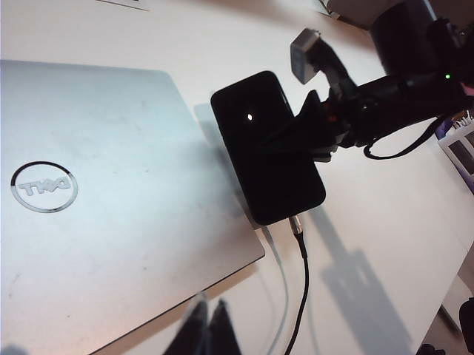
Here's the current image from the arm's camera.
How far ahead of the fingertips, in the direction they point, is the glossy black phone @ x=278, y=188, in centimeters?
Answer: 23.2
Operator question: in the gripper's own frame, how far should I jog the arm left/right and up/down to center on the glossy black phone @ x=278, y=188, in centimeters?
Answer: 4.4 right, 9.7 down
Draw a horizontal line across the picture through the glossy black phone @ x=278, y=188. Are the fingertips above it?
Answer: no
